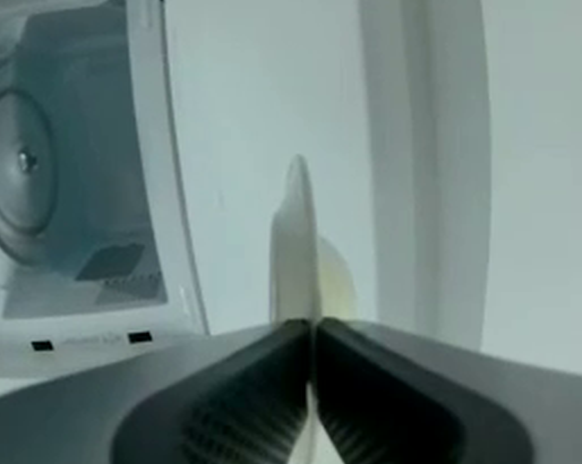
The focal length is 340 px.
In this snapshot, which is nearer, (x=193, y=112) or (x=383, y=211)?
(x=193, y=112)

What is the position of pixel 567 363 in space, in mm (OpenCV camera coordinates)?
(736, 401, 777)

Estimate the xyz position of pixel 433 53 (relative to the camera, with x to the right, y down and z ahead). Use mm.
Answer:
(274, -334, 554)

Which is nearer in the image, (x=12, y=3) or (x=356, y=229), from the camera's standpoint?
(x=12, y=3)

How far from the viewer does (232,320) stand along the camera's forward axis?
660mm

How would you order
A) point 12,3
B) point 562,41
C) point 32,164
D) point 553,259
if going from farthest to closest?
point 553,259 → point 562,41 → point 32,164 → point 12,3

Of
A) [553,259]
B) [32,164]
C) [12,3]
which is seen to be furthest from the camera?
[553,259]

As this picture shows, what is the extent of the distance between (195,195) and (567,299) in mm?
845

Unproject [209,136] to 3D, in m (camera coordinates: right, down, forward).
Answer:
(-0.136, -0.153, 0.541)

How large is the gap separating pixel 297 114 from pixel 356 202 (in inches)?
7.93

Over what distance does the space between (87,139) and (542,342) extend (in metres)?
1.01

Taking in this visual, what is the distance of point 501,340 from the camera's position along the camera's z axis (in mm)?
646

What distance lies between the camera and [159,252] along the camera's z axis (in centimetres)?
29.8

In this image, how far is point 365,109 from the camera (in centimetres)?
58.1

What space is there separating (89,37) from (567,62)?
0.82 meters

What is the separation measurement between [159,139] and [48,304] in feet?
0.67

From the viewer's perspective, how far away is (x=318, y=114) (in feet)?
1.86

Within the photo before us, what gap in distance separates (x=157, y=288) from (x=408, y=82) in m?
0.55

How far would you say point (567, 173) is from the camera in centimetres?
55.3

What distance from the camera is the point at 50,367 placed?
289 mm

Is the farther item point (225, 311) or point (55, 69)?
point (225, 311)

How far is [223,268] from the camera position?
0.62 m

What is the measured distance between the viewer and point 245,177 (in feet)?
1.89
